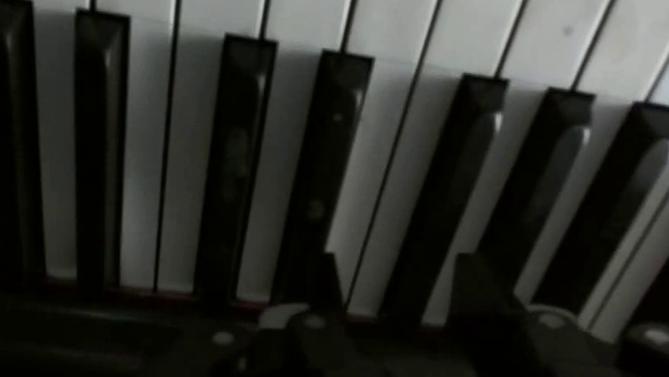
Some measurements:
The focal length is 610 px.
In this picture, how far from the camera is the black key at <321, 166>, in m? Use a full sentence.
The black key at <321, 166> is at a depth of 0.184 m.
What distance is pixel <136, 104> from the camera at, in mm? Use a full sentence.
Along the camera's viewing axis, pixel <136, 104> is 178 mm out.
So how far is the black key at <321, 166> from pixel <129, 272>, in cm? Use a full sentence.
From the black key at <321, 166> to pixel <129, 272> it is 7.8 cm.
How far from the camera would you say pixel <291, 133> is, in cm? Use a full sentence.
In this image, the depth of pixel <291, 133> is roughly 18.6 cm.
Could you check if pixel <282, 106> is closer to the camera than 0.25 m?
yep
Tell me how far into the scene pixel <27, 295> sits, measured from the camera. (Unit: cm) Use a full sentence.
The z-distance from the camera to pixel <27, 295> is 19.4 cm.
